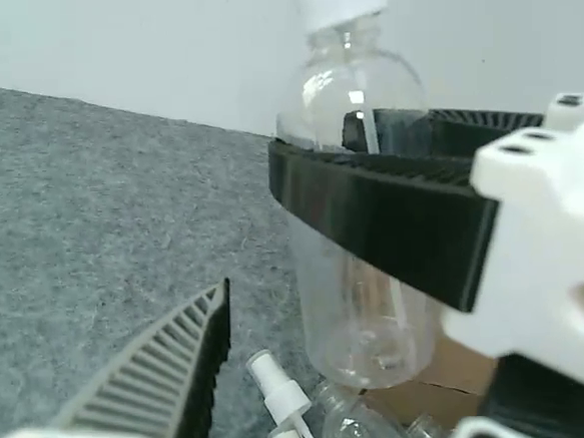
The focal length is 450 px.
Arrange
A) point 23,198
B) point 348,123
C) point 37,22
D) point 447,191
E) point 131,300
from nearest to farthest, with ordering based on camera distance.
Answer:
point 447,191
point 348,123
point 131,300
point 23,198
point 37,22

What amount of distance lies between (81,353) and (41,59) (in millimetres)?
306

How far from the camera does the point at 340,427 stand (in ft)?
0.86

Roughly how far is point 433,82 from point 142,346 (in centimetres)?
46.2

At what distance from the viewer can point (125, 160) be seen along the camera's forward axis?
401 millimetres

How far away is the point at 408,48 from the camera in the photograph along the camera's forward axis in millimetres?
458

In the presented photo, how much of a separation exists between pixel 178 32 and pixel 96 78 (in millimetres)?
94

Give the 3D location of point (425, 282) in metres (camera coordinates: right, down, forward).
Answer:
(0.026, 0.012, 0.087)

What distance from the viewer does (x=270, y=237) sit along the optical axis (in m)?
0.38

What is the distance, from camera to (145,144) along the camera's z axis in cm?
42.9

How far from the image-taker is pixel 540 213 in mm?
69

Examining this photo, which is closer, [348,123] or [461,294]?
[461,294]

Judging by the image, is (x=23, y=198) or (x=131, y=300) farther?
(x=23, y=198)

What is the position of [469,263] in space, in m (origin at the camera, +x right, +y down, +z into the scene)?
(0.030, 0.008, 0.078)

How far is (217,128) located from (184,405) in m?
0.43

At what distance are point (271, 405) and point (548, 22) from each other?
17.68 inches

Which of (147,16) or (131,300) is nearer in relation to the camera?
(131,300)

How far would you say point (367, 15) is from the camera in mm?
122

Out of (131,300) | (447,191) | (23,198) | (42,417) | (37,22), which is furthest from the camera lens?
(37,22)

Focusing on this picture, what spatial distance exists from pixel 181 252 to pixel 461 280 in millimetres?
278

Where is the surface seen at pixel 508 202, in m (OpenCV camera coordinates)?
(0.034, -0.003, 0.073)

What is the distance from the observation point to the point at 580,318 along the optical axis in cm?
7.0

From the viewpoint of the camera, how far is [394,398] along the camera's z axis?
0.850ft
